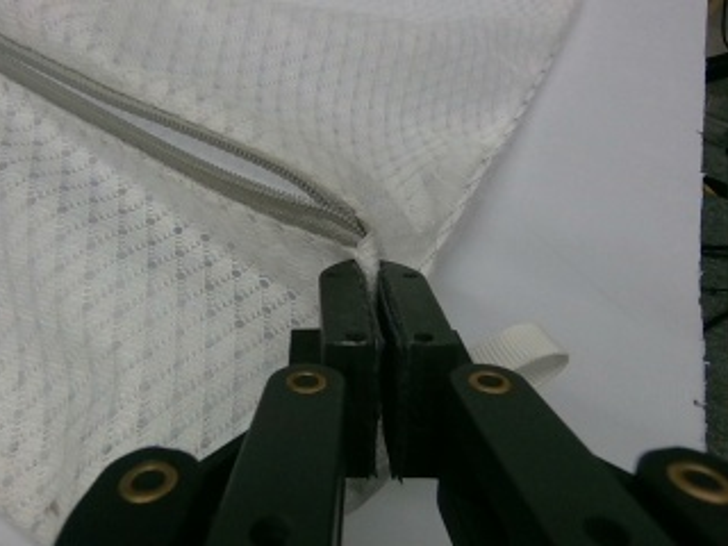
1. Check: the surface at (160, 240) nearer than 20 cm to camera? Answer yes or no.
Yes.
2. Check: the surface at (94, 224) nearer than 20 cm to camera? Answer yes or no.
Yes.
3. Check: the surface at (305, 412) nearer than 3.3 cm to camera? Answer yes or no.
No.
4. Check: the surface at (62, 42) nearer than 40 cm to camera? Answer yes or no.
Yes.
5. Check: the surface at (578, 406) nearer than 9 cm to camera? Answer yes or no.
No.
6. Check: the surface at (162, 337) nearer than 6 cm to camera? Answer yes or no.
No.
